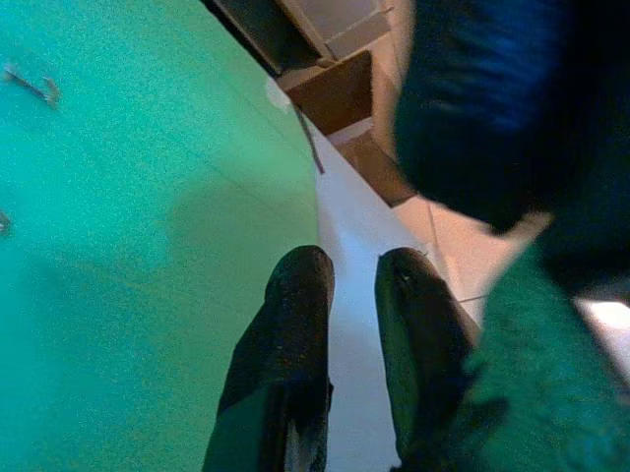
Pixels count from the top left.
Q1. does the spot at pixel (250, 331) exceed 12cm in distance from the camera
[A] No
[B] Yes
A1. [A] No

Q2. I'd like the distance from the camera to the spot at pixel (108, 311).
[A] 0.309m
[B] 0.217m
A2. [B] 0.217m

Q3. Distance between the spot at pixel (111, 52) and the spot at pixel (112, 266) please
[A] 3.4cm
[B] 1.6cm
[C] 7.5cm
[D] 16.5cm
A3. [D] 16.5cm

